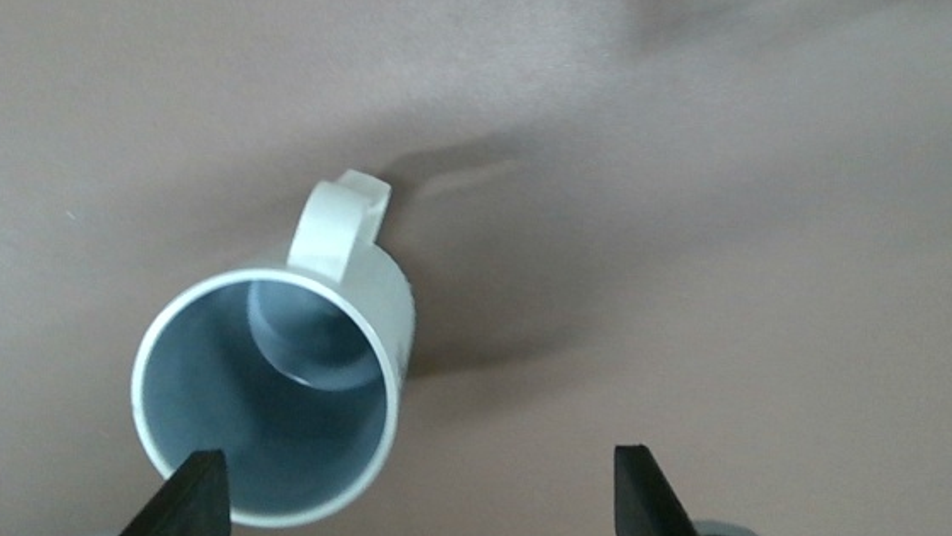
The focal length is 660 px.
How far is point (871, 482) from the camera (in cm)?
31.9
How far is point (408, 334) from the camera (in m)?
0.271
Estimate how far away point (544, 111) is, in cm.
29.4
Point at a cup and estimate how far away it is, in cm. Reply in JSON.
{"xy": [271, 366], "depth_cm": 29.7}
